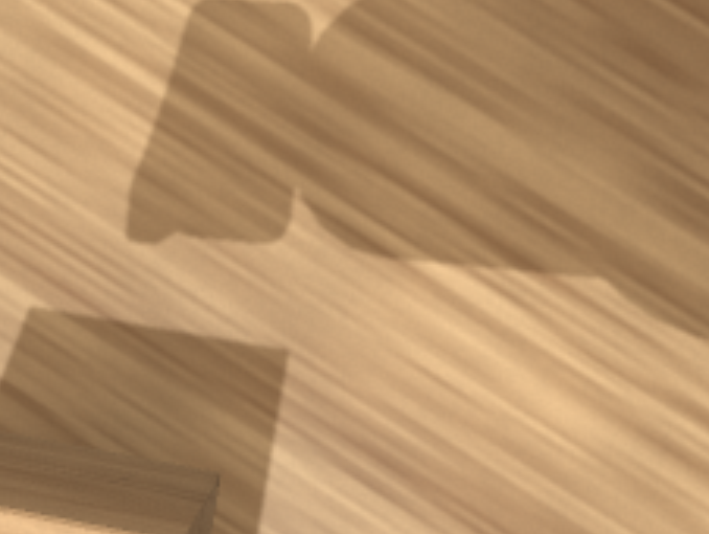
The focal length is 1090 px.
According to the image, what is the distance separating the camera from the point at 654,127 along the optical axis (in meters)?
0.18

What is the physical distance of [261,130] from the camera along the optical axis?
18.6 cm

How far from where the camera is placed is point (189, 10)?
0.18 m

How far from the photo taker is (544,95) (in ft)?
0.61

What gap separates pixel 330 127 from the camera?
186 mm

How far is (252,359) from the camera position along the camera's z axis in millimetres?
187

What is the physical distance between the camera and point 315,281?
18.6cm

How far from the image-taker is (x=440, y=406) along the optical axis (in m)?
0.19
